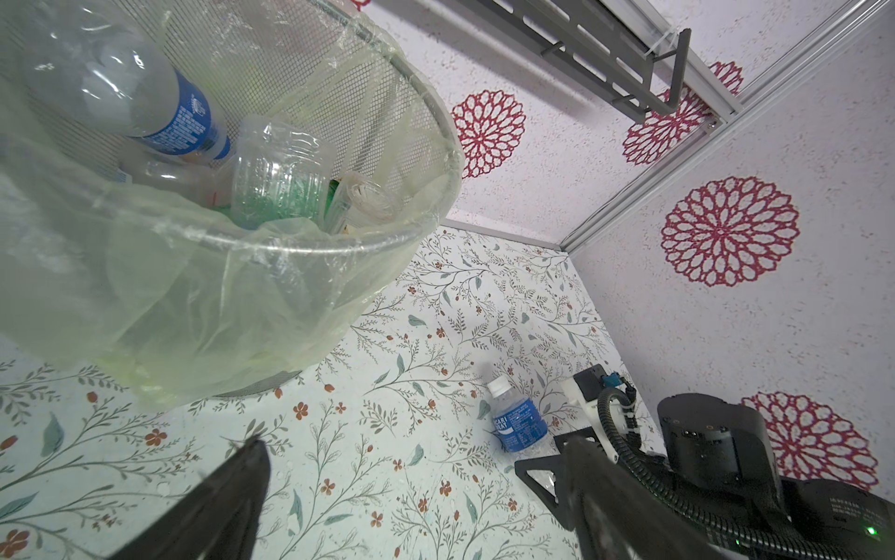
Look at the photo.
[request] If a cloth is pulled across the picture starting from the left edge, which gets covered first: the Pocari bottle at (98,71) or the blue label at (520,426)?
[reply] the Pocari bottle
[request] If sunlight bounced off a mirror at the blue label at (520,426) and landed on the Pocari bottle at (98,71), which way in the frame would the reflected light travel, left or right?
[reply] left
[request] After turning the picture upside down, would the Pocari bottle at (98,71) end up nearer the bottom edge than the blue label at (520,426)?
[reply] yes
